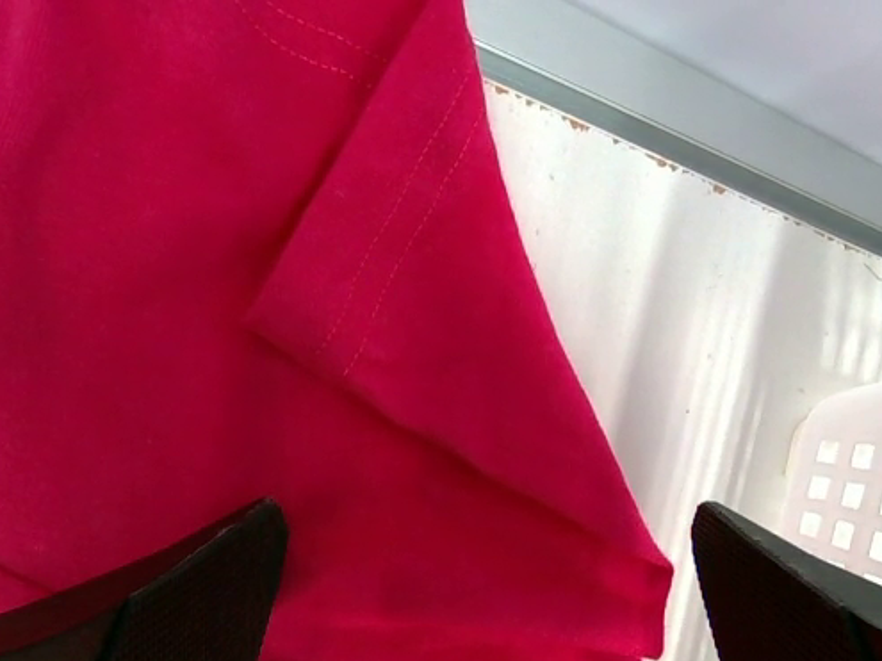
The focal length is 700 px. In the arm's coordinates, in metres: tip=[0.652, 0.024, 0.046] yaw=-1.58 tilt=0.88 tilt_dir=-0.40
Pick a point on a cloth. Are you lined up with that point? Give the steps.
Cloth: at (230, 277)
Where the gripper would land if lowered vertically: (451, 496)
Gap right in the image ≈ -0.048 m
Gap up in the image ≈ 0.049 m
Image right, in the arm's axes = (cos(yaw), sin(yaw)) = (cos(-1.58), sin(-1.58)) = (-0.009, -1.000)
Image up, in the arm's axes = (-sin(yaw), cos(yaw)) = (1.000, -0.009)
Move = gap right · image right + gap up · image up = -0.048 · (-0.009, -1.000) + 0.049 · (1.000, -0.009) = (0.049, 0.048) m
New position = tip + move = (0.652, 0.024) + (0.049, 0.048) = (0.701, 0.072) m
Length of the move = √(0.049² + 0.048²) = 0.069 m
Lined up (within 0.02 m)? 0.069 ≥ 0.02, so no
